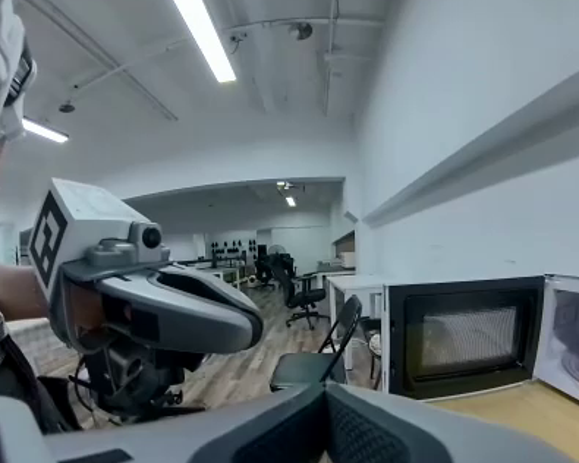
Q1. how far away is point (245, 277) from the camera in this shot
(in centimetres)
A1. Roughly 470.2 centimetres.

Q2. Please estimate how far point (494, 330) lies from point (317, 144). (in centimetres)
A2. Roughly 348.2 centimetres in a straight line.

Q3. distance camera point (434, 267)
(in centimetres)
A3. It's 132.4 centimetres away.

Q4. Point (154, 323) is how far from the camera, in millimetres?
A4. Depth: 116 millimetres.

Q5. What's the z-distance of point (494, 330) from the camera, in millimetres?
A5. The depth is 295 millimetres.

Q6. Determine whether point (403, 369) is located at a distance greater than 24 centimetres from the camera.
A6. yes

